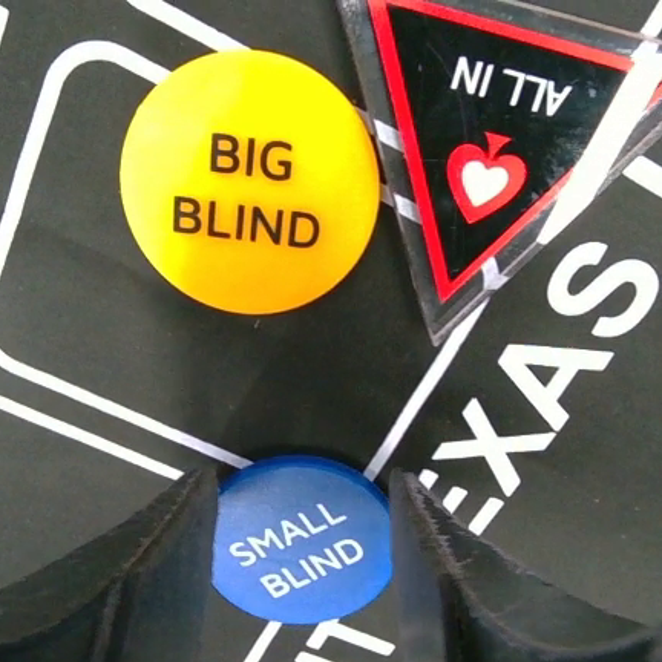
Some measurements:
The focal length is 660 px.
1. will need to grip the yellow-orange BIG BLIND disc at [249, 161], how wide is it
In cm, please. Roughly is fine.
5cm
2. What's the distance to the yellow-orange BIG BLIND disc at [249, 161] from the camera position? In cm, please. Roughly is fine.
12cm
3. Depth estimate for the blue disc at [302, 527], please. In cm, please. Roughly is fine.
16cm
